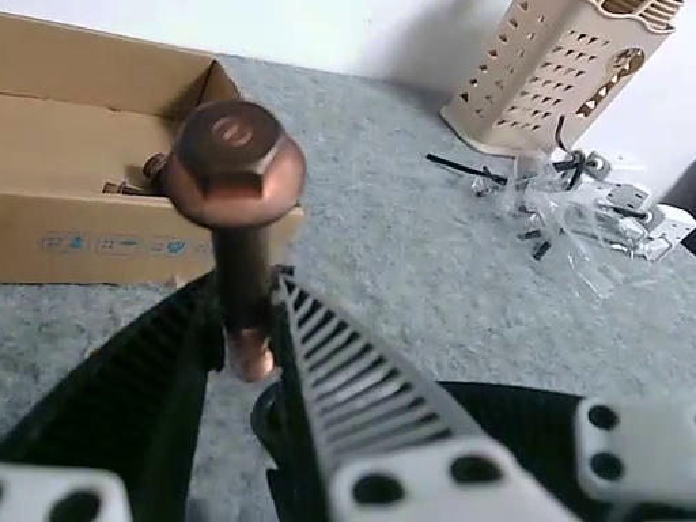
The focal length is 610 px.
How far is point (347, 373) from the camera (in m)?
0.091
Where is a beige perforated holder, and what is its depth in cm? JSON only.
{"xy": [563, 60], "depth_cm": 53.2}
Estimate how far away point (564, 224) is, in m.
0.500
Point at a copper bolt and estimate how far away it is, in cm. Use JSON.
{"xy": [234, 161], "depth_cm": 8.9}
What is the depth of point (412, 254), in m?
0.391
